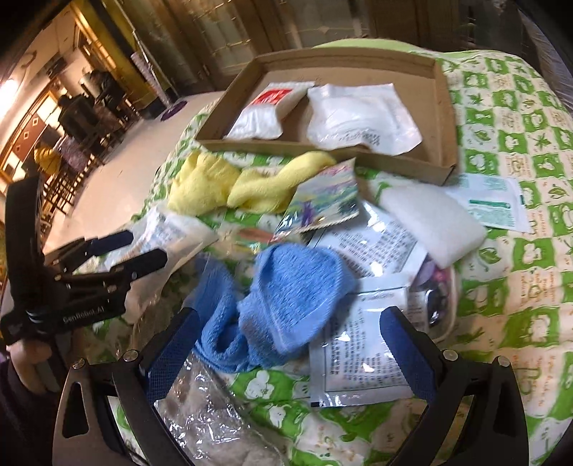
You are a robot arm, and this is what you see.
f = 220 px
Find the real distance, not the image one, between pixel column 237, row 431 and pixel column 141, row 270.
~14 cm
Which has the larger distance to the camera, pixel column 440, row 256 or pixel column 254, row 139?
pixel column 254, row 139
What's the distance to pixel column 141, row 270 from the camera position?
~15 cm
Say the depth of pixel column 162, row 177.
~29 cm
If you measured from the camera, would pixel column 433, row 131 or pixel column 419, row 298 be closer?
pixel column 419, row 298
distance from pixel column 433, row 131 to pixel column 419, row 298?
~19 cm
